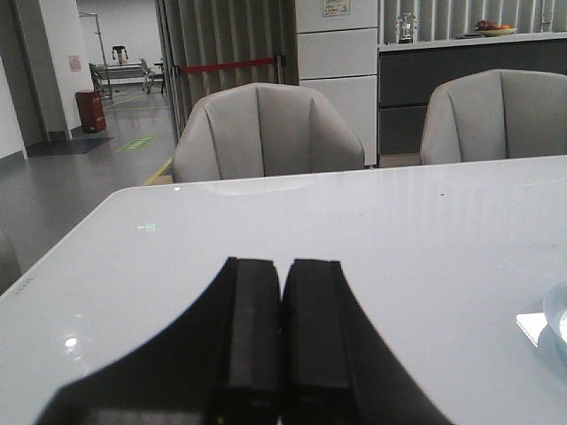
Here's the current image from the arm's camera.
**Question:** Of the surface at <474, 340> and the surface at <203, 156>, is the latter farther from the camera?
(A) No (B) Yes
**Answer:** (B)

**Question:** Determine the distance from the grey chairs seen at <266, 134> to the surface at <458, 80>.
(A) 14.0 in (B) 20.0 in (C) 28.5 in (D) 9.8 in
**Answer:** (B)

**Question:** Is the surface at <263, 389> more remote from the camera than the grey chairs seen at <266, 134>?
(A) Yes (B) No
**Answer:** (B)

